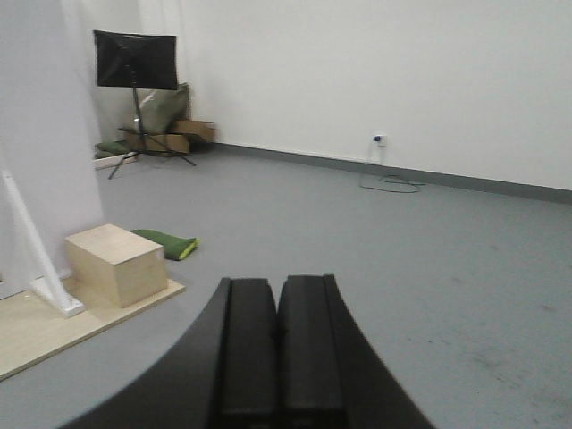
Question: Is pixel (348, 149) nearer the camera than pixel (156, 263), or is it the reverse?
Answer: Pixel (348, 149) and pixel (156, 263) differ in depth, and the closer of them is pixel (156, 263).

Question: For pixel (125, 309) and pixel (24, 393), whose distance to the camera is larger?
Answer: Of pixel (125, 309) and pixel (24, 393), the more distant from the viewpoint is pixel (125, 309).

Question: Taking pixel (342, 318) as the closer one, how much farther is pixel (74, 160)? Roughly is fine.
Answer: From the viewpoint, pixel (74, 160) is farther than pixel (342, 318) by approximately 2.0 m.

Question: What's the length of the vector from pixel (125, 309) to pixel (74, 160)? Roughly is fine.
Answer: From pixel (125, 309) to pixel (74, 160) it is 0.8 m.

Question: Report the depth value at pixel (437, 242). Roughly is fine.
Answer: The distance from the camera to pixel (437, 242) is 2.3 m.

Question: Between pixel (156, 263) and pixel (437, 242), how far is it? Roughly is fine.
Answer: Pixel (156, 263) lies at a distance from pixel (437, 242) of about 1.4 m.

